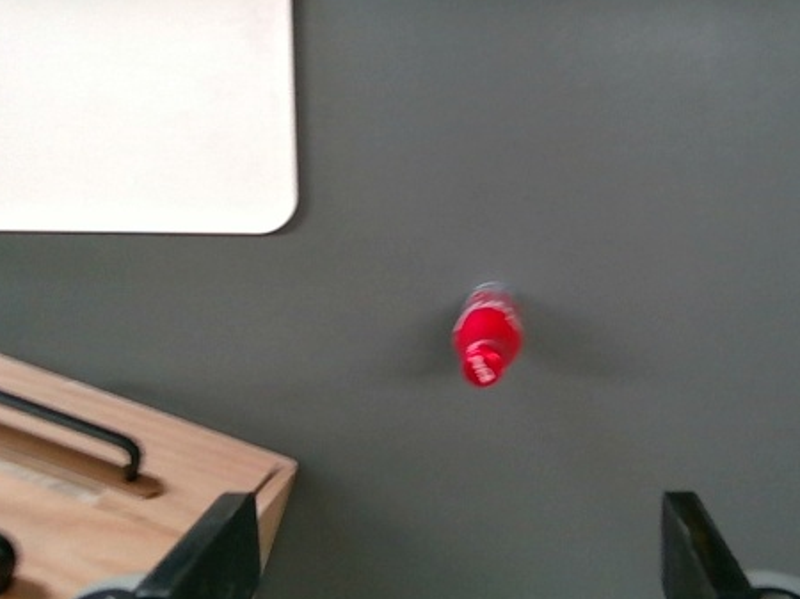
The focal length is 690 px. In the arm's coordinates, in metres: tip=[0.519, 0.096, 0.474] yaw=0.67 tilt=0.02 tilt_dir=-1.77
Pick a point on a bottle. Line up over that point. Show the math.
Bottle: pixel (489, 329)
Going straight down, the gripper lands at: (495, 254)
Error right in the picture: about -0.003 m
Error up in the picture: about -0.042 m
Picture right, in the arm's axes = (cos(yaw), sin(yaw)) = (cos(0.67), sin(0.67)) = (0.784, 0.621)
Picture up, in the arm's axes = (-sin(yaw), cos(yaw)) = (-0.621, 0.784)
Move = error right * picture right + error up * picture up = -0.003 * (0.784, 0.621) + (-0.042) * (-0.621, 0.784) = (0.024, -0.035) m
New position = tip + move = (0.519, 0.096) + (0.024, -0.035) = (0.543, 0.061) m
Distance to move = sqrt(0.024^2 + (-0.035)^2) = 0.042 m
Lined up to begin with (within 0.02 m)? 0.042 >= 0.02, so no
